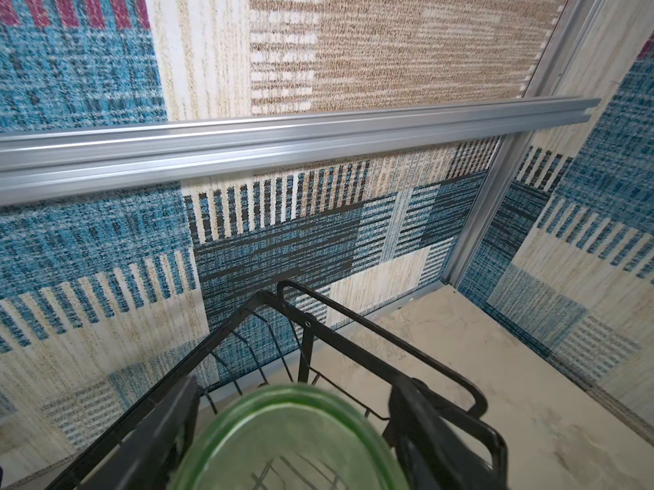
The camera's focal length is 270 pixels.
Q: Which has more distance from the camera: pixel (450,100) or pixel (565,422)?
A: Pixel (565,422), by depth.
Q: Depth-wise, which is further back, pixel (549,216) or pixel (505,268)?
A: That's pixel (505,268).
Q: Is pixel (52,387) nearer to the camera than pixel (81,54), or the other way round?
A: Pixel (81,54), I think.
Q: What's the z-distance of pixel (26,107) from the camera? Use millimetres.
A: Close to 152 millimetres.
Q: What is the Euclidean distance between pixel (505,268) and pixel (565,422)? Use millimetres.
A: About 254 millimetres apart.
